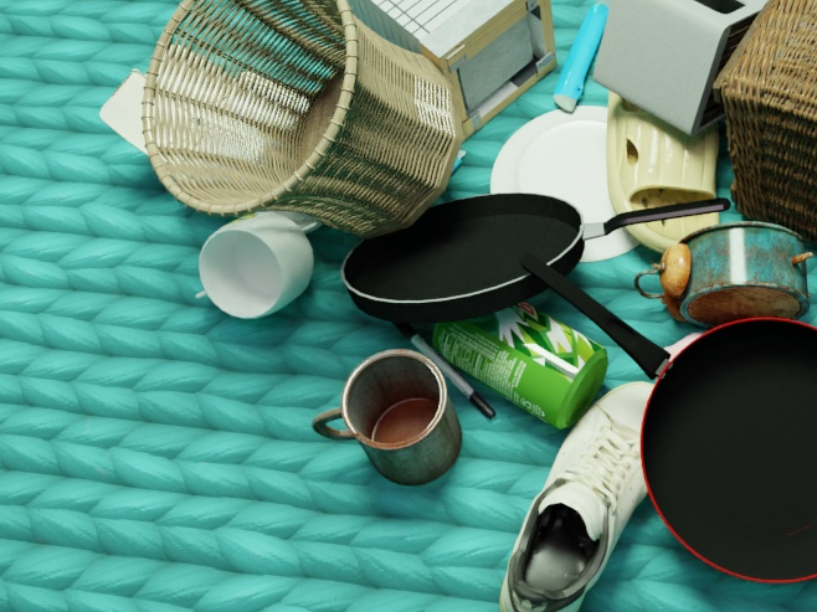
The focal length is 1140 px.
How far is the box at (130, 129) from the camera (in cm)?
114.8
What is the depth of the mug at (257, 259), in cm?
108.9
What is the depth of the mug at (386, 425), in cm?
99.2
